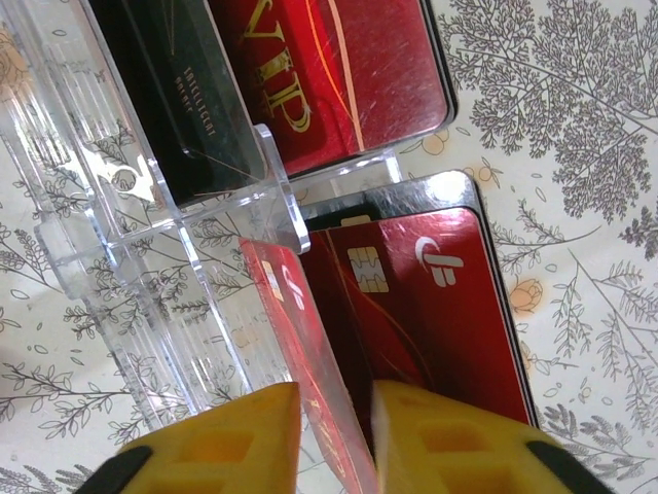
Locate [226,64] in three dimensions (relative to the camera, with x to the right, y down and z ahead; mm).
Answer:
(-20, -34, 74)

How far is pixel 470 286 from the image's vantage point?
72 millimetres

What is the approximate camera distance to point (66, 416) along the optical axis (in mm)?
166

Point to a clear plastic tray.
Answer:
[113, 237]

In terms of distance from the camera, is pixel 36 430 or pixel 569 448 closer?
pixel 36 430

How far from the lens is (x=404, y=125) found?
0.070 m

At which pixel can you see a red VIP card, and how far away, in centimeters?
[329, 72], 7.6 centimeters

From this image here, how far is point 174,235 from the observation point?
16.5 cm

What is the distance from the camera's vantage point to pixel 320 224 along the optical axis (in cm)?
9.3

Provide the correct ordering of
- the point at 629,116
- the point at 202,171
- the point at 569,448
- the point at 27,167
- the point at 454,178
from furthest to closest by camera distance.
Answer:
the point at 569,448 > the point at 629,116 > the point at 27,167 > the point at 202,171 > the point at 454,178

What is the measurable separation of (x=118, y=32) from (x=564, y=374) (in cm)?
24.9

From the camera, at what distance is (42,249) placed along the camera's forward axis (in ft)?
0.510

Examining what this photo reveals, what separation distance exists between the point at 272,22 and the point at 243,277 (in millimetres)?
114

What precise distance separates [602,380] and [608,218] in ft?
0.303

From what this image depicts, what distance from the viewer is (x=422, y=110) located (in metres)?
0.068

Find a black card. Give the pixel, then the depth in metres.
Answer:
(185, 93), 0.087 metres

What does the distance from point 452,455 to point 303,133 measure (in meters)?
0.065

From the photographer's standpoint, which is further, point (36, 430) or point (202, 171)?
point (36, 430)

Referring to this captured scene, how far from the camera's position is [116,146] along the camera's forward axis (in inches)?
6.11

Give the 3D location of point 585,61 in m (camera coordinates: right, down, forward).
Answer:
(0.123, -0.090, 0.193)
